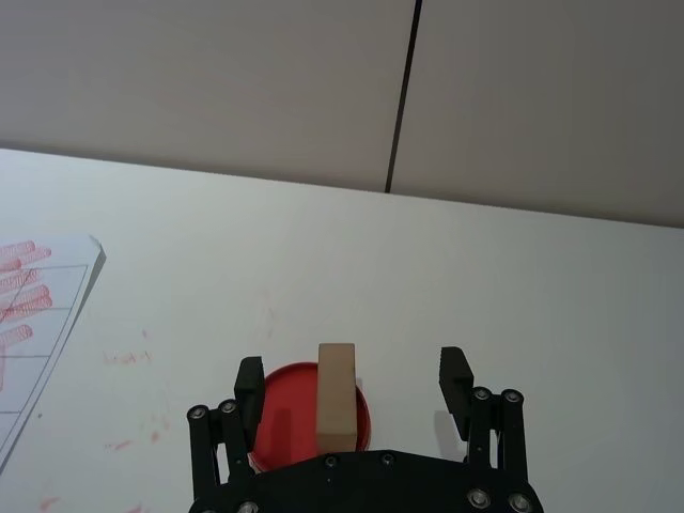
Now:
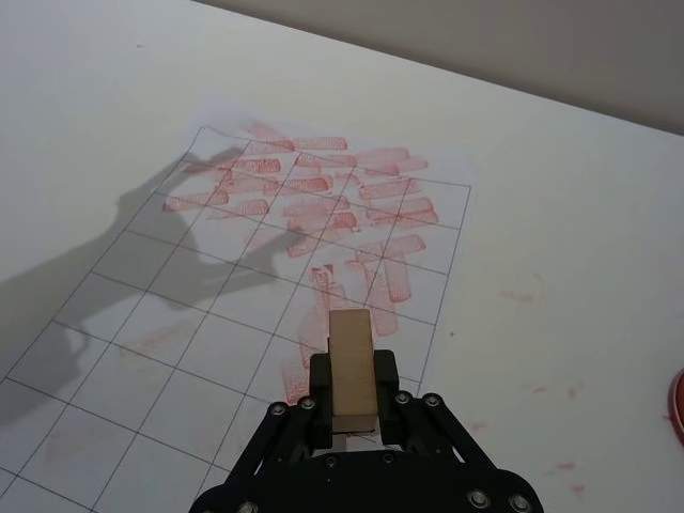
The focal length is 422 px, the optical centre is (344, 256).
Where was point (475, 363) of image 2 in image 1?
[66, 437]
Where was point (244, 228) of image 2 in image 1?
out of view
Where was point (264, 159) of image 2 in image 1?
out of view
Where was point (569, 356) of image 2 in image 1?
[167, 402]
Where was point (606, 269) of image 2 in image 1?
[213, 313]
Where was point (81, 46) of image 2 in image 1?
out of view
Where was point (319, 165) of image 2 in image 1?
out of view
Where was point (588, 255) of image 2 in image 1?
[198, 304]
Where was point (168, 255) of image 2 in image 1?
out of view
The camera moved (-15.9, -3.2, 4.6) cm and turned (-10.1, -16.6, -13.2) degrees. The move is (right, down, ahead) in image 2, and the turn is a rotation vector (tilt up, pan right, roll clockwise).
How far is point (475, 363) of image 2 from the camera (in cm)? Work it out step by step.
Same point in image 1: (66, 437)
Lens distortion: small
With the camera's turn undone = (66, 437) rotated by (10.1, 16.6, 13.2) degrees = (204, 294)
Disparity in x = 204 - 475 = -271 px
Pixels from centre = 204 - 344 = -140 px
Depth = (focal length * move right - pixels from centre * move ahead) / disparity = (422 * (-15.9) - (-140) * 4.6) / (-271) = (-6709.8 - (-644)) / (-271) = -6065.8 / (-271) = 22.4 cm
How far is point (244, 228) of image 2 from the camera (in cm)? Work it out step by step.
Same point in image 1: out of view, so can't triangulate
Estimated depth ~ 25.8 cm
